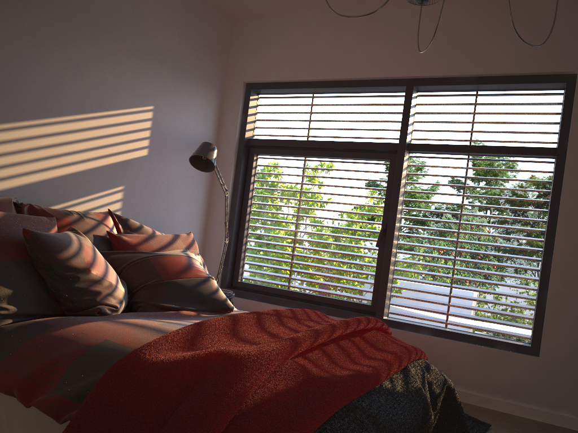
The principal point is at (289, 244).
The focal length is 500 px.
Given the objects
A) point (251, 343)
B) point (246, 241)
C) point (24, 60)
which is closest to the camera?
point (251, 343)

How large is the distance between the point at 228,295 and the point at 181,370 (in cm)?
243

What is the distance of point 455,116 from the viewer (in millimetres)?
3842

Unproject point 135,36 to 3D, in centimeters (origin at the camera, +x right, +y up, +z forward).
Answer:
(-109, 148, 357)

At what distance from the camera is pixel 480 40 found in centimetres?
362

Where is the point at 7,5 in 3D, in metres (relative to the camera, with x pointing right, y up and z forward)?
(-1.54, 1.31, 2.73)

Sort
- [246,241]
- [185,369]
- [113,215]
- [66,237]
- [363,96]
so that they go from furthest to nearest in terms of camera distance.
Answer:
1. [246,241]
2. [363,96]
3. [113,215]
4. [66,237]
5. [185,369]

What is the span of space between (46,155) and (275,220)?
201 cm

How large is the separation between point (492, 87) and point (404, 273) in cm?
153

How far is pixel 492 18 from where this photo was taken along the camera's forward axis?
141 inches

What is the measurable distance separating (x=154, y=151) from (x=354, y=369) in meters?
2.60

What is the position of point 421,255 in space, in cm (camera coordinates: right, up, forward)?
(103, -9, 391)

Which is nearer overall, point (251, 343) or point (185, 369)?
point (185, 369)

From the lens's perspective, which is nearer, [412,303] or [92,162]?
[92,162]

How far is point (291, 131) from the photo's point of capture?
4.47m

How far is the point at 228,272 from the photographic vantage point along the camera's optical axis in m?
4.56

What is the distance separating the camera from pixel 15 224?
2337 millimetres

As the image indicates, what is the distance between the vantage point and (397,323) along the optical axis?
151 inches

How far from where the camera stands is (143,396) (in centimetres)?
154

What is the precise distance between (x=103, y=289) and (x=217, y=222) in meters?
2.23

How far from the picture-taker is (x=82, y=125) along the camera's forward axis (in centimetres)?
326

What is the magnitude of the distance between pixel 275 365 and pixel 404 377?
0.96 m

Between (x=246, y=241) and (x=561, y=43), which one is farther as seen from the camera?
(x=246, y=241)
